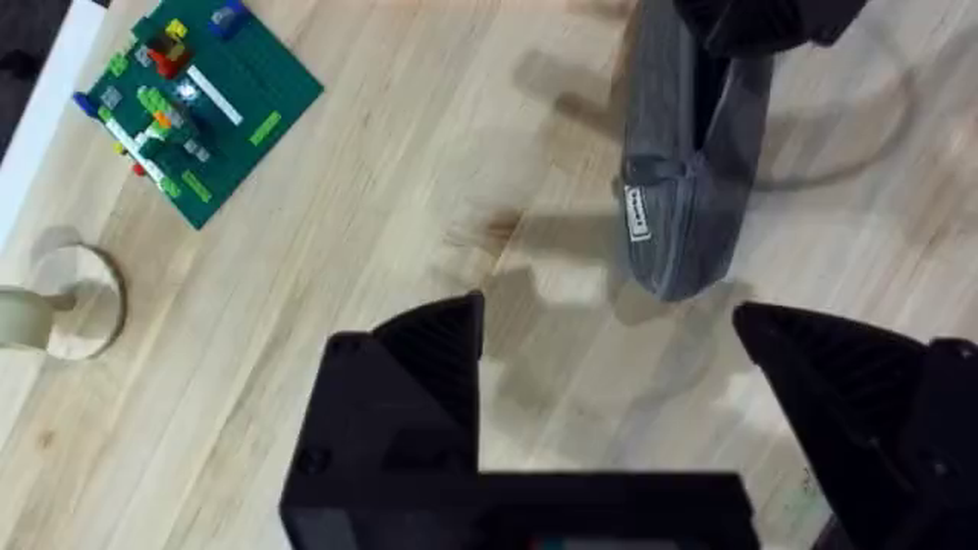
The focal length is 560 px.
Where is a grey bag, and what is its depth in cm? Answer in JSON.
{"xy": [697, 101], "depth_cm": 30.4}
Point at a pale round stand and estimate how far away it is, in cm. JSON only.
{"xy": [63, 318], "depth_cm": 49.1}
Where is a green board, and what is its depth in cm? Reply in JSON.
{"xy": [255, 81], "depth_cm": 45.6}
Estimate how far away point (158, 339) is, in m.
0.479
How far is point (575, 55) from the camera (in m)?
0.411
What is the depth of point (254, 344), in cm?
46.2
